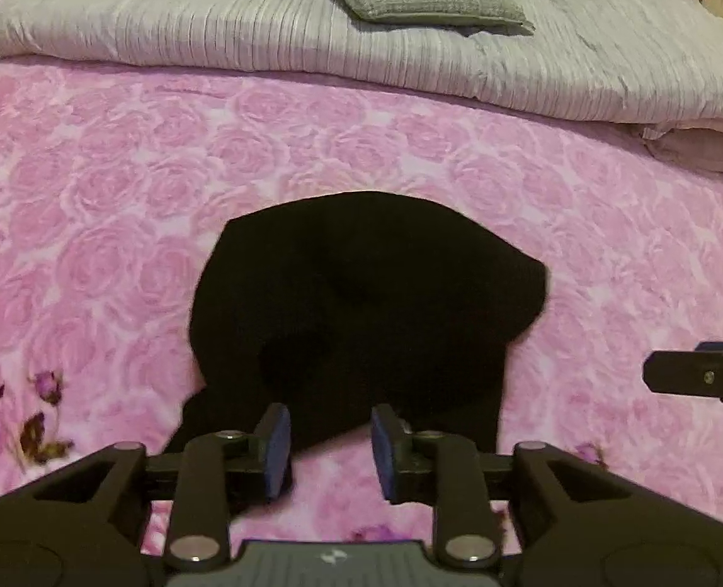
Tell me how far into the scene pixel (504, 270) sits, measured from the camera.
0.48 metres.
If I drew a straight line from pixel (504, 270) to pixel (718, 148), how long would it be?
0.90 metres.
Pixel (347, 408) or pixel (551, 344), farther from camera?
Pixel (551, 344).
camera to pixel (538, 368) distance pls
0.55 metres.
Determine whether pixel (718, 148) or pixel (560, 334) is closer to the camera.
Pixel (560, 334).
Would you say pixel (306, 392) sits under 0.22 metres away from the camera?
Nope.
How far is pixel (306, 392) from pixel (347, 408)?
0.04 metres.
